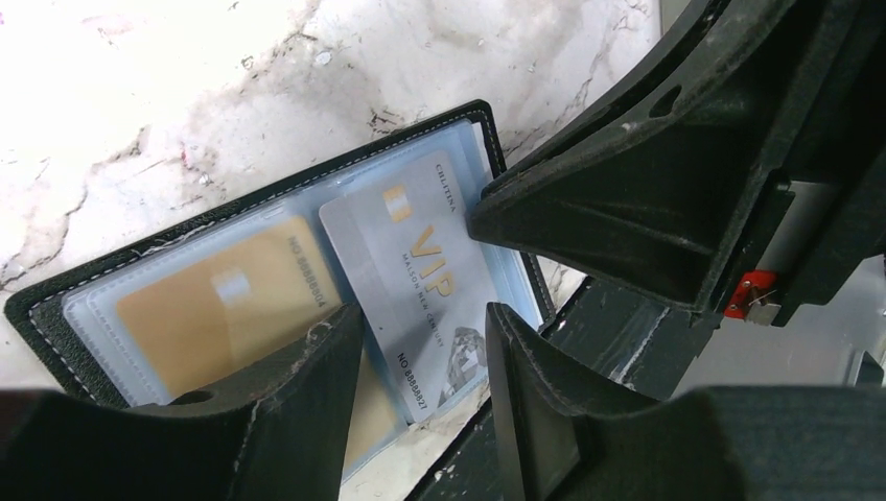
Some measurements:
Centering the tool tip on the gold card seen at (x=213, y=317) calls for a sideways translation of 61 millimetres to the left.
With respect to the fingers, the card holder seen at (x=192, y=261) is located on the left.
